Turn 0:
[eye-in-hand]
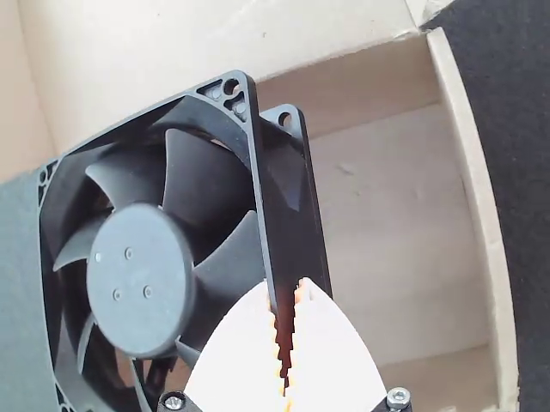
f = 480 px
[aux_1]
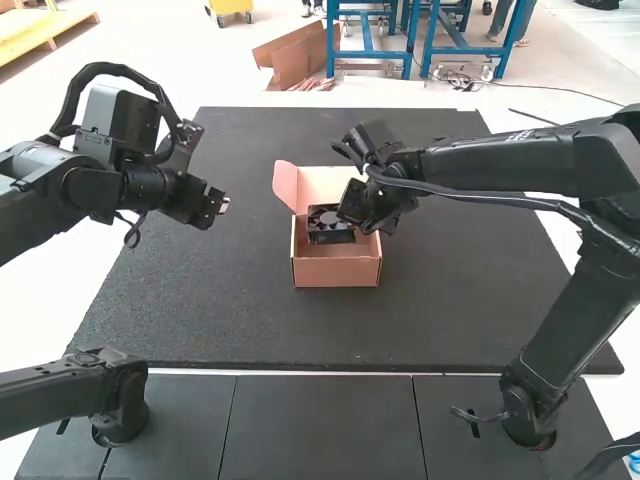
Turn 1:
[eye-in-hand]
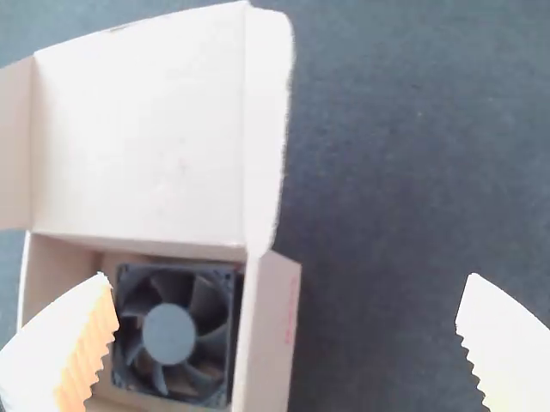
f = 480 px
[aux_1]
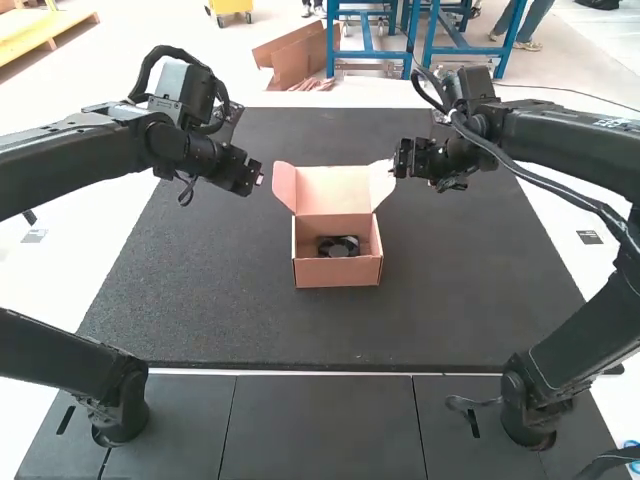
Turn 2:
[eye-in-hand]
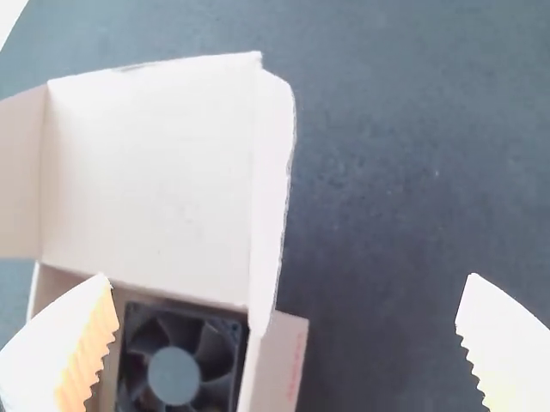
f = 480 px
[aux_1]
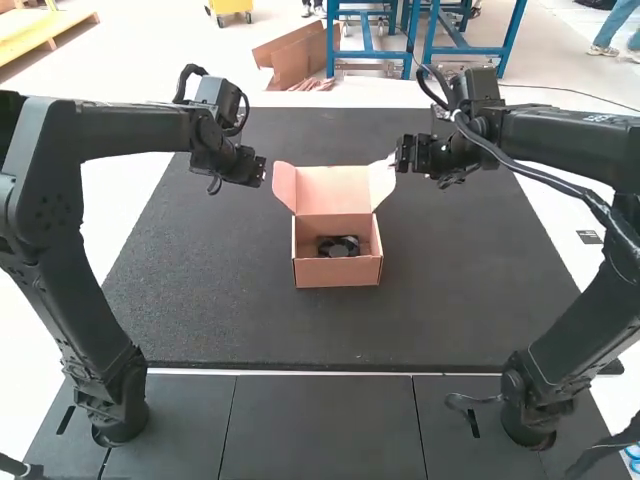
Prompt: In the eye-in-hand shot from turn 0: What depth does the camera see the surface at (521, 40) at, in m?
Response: About 0.200 metres

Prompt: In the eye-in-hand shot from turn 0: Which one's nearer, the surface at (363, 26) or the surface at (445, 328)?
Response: The surface at (363, 26)

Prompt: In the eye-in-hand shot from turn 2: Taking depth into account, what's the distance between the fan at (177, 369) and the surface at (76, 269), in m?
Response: About 0.094 metres

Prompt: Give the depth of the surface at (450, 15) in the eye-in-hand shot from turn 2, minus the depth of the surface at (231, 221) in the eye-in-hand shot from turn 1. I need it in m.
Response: 0.109 metres

